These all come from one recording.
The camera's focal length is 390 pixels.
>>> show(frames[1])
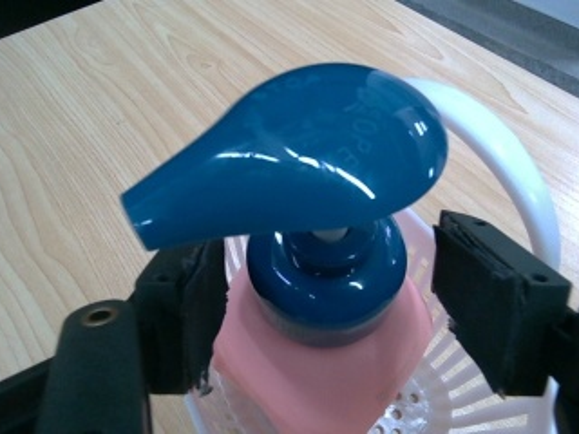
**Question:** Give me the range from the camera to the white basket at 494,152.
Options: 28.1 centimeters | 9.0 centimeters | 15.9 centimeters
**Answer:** 9.0 centimeters

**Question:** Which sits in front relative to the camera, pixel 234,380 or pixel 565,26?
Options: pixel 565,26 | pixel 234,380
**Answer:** pixel 234,380

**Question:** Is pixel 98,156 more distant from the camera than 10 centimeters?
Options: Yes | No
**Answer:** Yes

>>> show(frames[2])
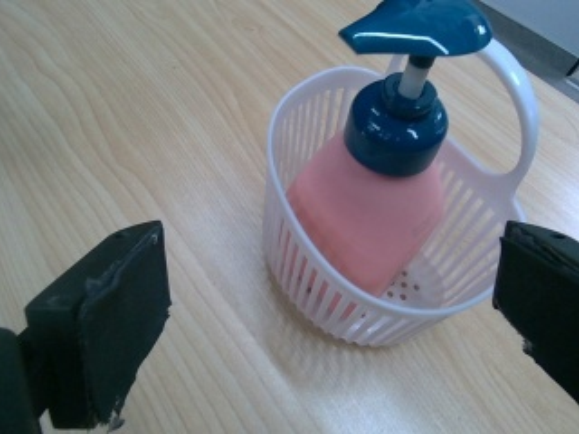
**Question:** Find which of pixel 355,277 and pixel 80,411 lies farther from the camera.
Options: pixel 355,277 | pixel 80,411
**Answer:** pixel 355,277

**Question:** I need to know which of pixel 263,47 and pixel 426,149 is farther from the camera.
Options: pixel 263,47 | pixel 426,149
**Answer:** pixel 263,47

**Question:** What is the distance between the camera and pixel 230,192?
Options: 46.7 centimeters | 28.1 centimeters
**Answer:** 28.1 centimeters

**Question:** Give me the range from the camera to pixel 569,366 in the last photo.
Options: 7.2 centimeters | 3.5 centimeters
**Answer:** 7.2 centimeters

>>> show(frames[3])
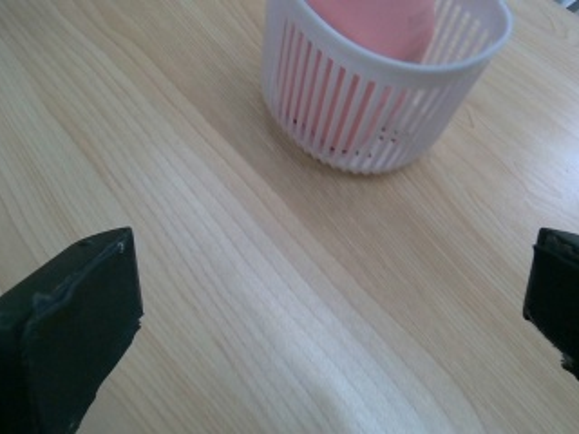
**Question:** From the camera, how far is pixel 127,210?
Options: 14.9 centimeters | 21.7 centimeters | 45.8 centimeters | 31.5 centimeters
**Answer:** 21.7 centimeters

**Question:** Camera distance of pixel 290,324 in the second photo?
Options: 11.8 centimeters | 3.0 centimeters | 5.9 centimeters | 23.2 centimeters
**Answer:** 23.2 centimeters

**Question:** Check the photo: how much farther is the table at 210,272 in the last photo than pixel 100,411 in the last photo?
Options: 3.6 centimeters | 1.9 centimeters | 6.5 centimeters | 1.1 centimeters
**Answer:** 3.6 centimeters

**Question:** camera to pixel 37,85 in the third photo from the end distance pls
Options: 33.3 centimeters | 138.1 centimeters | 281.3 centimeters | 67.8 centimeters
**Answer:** 33.3 centimeters

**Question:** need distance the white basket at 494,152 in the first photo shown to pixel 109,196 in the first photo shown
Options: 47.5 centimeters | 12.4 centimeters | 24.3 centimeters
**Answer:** 24.3 centimeters

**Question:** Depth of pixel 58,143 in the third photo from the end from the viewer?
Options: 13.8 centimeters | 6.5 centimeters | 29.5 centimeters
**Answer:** 29.5 centimeters

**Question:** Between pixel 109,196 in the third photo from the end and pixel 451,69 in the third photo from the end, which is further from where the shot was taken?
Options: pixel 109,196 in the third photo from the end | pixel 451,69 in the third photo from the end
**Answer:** pixel 451,69 in the third photo from the end

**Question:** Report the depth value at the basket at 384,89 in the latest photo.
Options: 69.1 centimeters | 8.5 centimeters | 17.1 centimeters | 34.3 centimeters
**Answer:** 17.1 centimeters

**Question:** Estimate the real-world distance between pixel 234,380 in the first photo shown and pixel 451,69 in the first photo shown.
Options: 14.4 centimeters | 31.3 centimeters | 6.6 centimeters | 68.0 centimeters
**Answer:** 31.3 centimeters

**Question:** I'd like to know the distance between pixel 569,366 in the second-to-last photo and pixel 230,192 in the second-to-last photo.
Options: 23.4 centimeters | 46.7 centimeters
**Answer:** 23.4 centimeters

